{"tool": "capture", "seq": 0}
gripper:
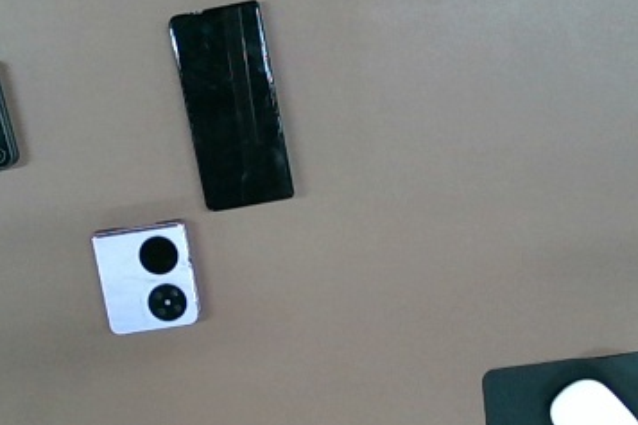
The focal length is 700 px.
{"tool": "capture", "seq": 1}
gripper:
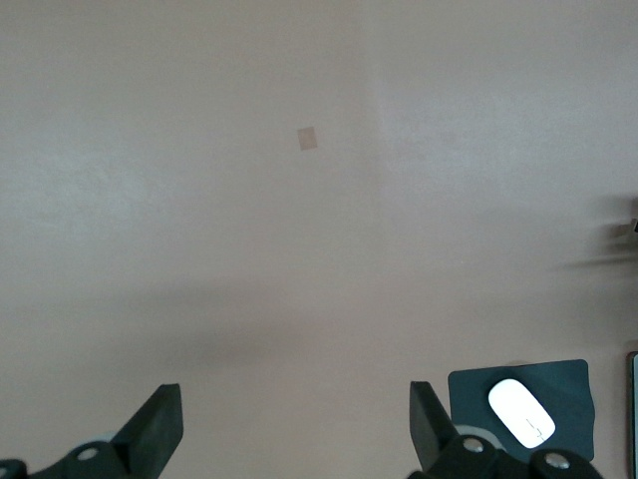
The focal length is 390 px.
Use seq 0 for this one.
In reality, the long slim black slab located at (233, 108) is 0.07 m wide.
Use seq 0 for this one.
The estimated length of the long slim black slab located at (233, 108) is 0.16 m.
